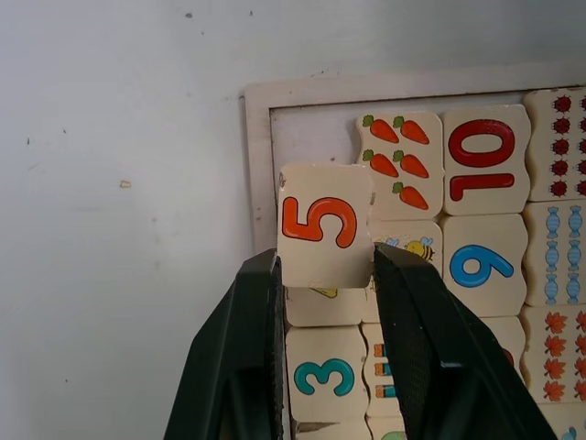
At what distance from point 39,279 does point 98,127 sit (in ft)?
0.20

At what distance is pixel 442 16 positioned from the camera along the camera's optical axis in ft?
0.38

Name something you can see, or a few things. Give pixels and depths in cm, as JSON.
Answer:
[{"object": "puzzle board", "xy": [259, 165], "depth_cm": 12.4}]

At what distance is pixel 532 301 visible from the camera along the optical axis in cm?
12.2

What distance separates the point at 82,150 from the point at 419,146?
0.385 feet

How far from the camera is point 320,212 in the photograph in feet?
0.33

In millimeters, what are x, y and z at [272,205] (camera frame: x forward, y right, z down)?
(125, -7, -5)

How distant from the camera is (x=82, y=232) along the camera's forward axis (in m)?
0.13

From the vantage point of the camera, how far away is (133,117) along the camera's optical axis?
0.412ft

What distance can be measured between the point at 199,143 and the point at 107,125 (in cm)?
3.4

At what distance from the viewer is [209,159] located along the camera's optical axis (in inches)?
4.95

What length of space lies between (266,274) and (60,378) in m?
0.11

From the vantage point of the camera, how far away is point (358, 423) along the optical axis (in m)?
0.13

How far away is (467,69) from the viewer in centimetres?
11.7

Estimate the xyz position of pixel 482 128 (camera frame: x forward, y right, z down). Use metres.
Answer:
(0.117, 0.062, -0.030)
